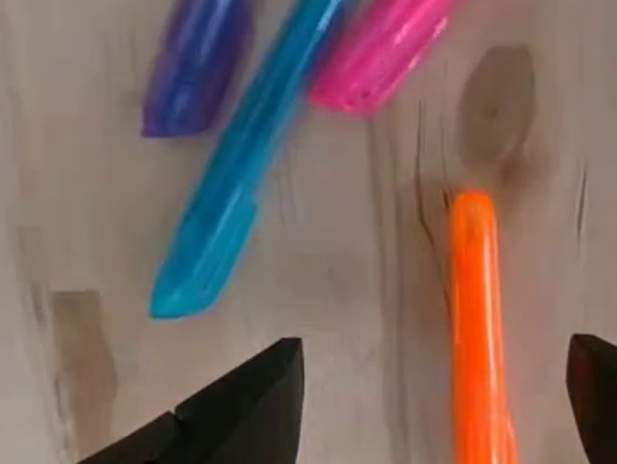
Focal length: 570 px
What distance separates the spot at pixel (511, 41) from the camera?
12.3 cm
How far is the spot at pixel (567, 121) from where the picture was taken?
12.3 cm
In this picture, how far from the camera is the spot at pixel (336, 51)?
12.4 cm
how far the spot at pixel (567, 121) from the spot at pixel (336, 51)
5.4 cm
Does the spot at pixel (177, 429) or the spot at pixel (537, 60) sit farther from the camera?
The spot at pixel (537, 60)
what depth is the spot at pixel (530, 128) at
12.5 cm
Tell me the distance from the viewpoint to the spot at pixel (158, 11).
13.5 cm
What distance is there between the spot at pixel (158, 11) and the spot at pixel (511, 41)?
8.0 cm
